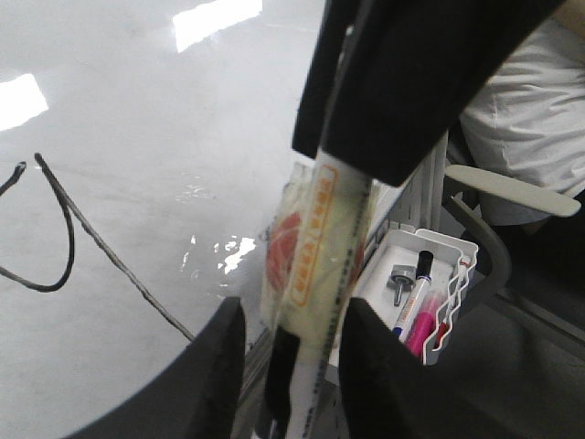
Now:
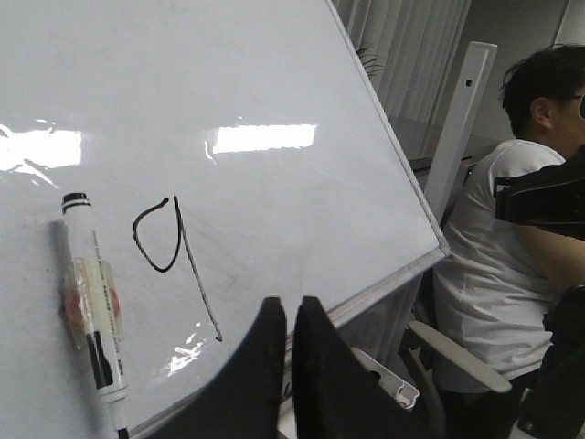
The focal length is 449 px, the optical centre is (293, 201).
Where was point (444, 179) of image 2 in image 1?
out of view
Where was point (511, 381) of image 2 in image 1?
[577, 198]
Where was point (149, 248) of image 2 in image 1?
[16, 260]
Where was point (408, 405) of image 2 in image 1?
[469, 265]
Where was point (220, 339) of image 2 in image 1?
hidden
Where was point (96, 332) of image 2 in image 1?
out of view
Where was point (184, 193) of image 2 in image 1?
[52, 142]
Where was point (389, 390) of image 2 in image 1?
[447, 263]
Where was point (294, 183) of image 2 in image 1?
[242, 60]
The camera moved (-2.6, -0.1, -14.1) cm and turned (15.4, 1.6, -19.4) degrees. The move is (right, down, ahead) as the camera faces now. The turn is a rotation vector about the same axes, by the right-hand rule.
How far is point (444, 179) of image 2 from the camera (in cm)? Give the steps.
Same point in image 1: out of view, so can't triangulate
Depth by eye ≈ 71.0 cm
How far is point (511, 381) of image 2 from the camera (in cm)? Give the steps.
Same point in image 1: (577, 198)
Lens distortion: small
Corrected for the turn = (577, 198) rotated by (-15.4, -1.6, 19.4) degrees = (541, 417)
Disparity in y = 417 - 381 = 36 px
Pixels from centre = 417 - 201 = 216 px
Depth = (focal length × move down - pixels from centre × move ahead) / disparity = (449 × (-0.1) - 216 × (-14.1)) / 36 = (-44.9 - (-3045.6)) / 36 = 3000.7 / 36 = 83.4 cm
